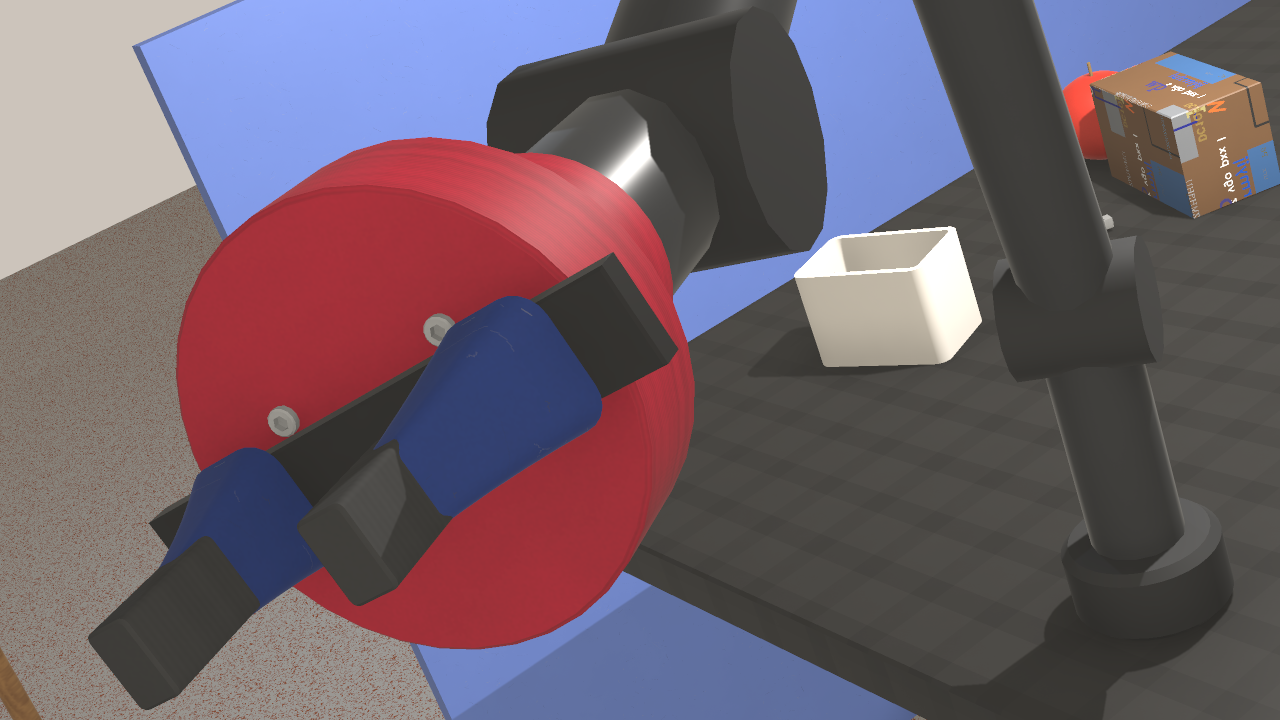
(1) How far is the bin at (889, 300) from where the picture was taken? [m] Format: JSON
Solution: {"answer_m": 1.06}
(2) Looking at this photo, is the box at (1186, 133) or the spot at pixel (590, 39) farther from where the picture was taken? Format: JSON
Solution: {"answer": "spot at pixel (590, 39)"}
(3) Need the farther of the spot at pixel (797, 464) and the spot at pixel (375, 544) from the camera. Format: JSON
Solution: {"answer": "spot at pixel (797, 464)"}
(4) please estimate depth for the spot at pixel (697, 626)
[m] Format: JSON
Solution: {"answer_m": 1.63}
(5) Answer this for the image: the spot at pixel (809, 347) closer to the camera than the spot at pixel (1029, 264)? Format: JSON
Solution: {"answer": false}
